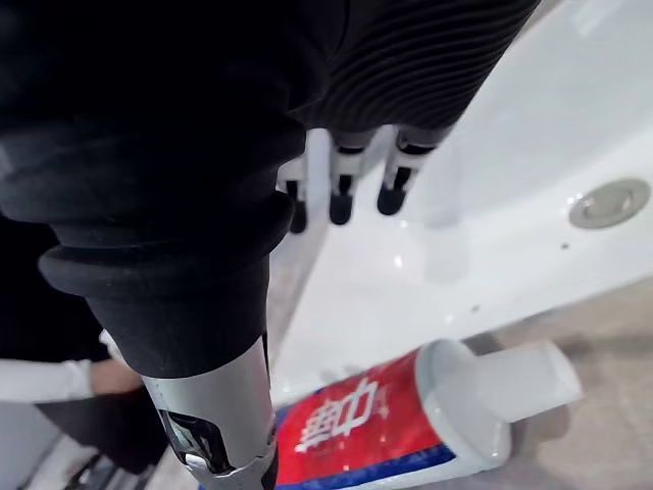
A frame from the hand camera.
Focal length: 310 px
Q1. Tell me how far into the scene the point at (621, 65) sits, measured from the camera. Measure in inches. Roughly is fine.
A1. 10

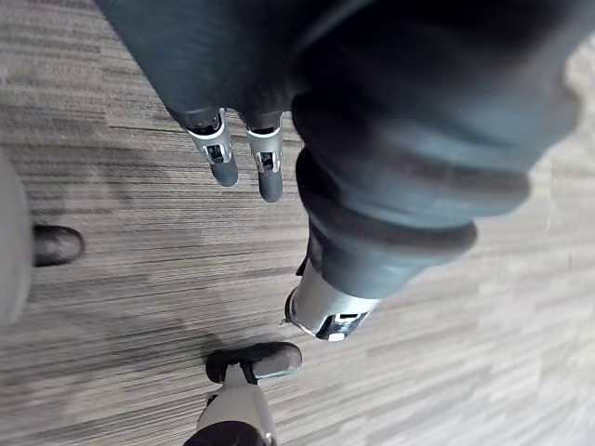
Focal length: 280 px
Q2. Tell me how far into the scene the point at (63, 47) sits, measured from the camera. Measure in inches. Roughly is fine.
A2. 17

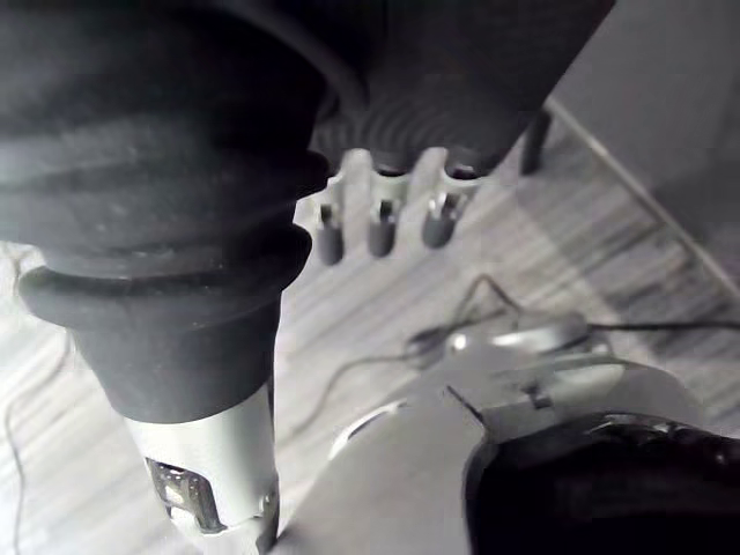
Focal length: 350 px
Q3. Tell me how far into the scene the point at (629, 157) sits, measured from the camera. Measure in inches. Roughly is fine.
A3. 18

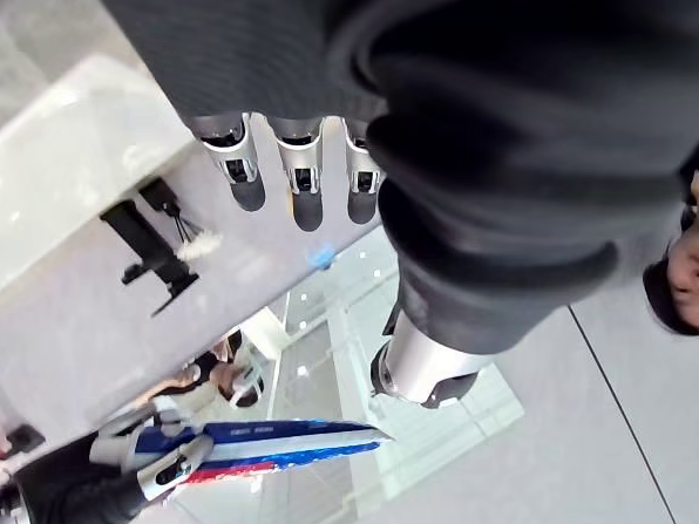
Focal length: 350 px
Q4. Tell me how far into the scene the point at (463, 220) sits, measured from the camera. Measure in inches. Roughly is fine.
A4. 3

